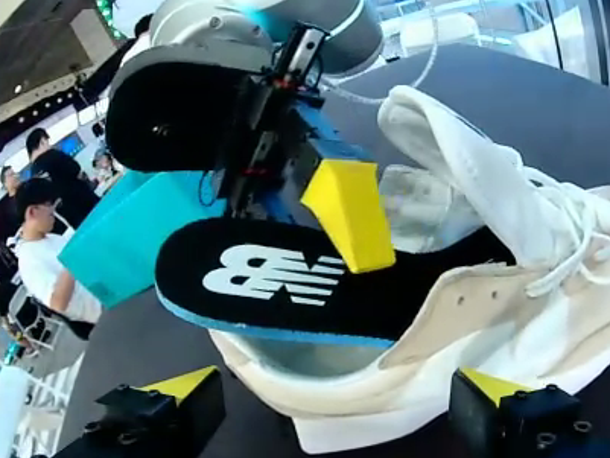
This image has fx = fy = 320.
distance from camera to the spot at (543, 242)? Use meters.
0.096
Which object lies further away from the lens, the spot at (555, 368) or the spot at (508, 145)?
spot at (508, 145)
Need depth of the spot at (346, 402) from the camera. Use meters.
0.121
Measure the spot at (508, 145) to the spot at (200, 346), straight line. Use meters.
0.412
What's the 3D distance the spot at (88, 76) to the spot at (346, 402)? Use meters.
8.271
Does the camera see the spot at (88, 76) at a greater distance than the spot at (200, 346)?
Yes
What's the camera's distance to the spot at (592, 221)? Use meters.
0.100
